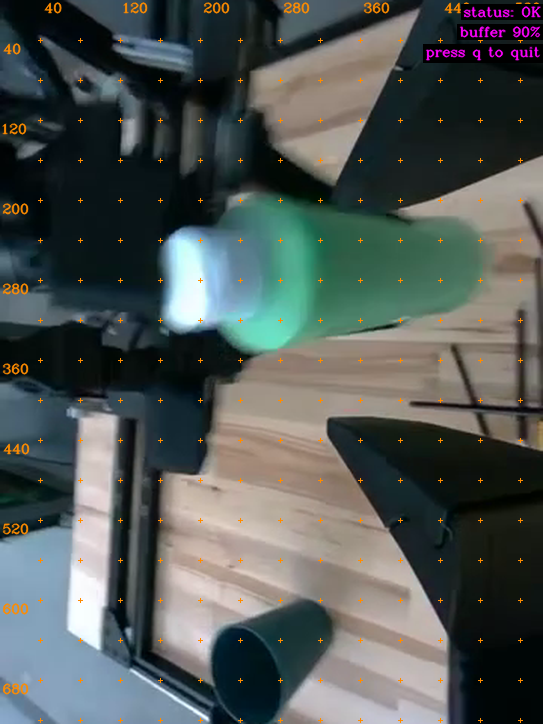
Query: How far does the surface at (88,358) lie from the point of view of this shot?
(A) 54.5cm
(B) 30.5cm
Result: (A)
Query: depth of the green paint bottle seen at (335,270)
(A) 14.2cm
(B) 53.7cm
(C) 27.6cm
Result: (A)
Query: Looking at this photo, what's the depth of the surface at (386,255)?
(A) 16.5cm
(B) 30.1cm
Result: (A)
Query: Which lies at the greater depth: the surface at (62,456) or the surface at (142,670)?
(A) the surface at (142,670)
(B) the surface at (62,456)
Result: (B)
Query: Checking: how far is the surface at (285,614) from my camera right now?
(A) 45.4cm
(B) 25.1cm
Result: (A)
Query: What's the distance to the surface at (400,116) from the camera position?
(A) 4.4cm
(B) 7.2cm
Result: (B)
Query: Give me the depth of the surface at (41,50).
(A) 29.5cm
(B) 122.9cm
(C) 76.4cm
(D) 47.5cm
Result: (D)
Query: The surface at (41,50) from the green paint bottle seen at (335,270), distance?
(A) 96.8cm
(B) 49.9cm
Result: (B)
